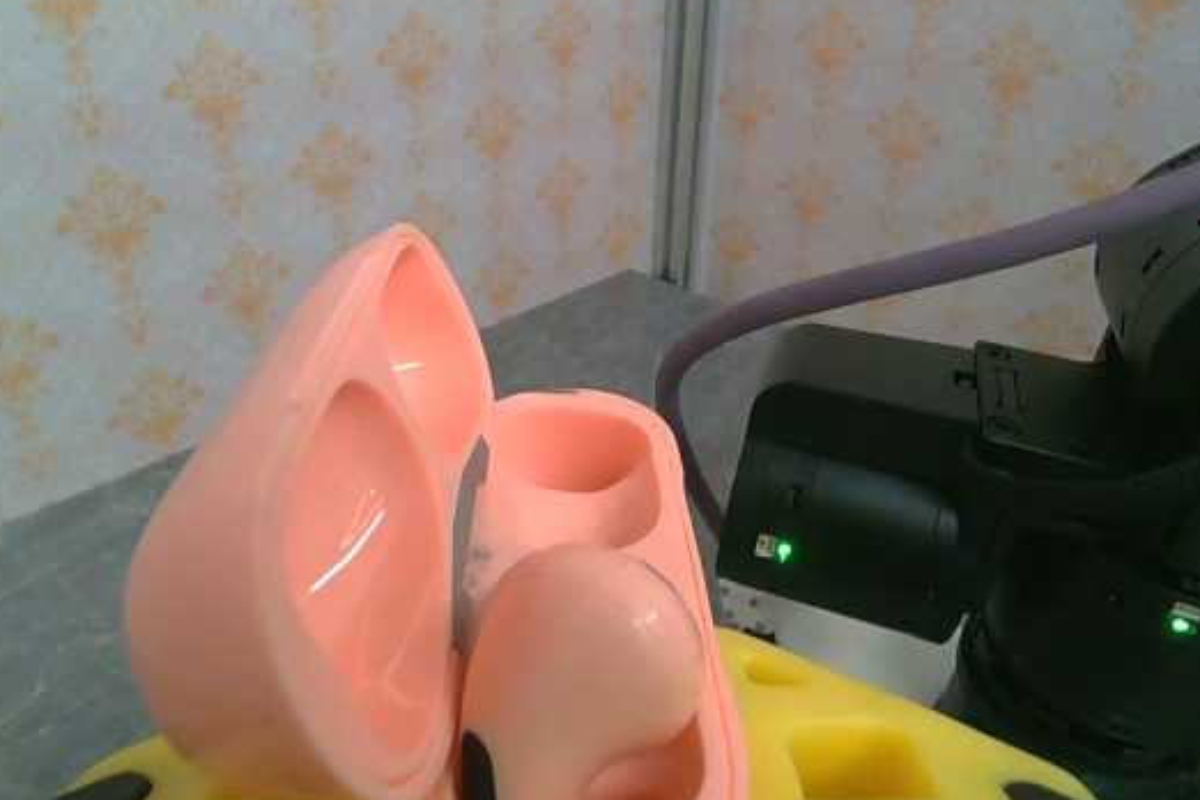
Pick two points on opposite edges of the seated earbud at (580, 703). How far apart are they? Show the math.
Physical span ≈ 1.5 cm
Endpoints: (468, 666), (675, 735)
Span in pixels = √((675 − 468)² + (735 − 666)²) = 218 px
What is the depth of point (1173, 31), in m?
0.548
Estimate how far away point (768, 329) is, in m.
0.740
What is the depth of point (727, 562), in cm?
22.6
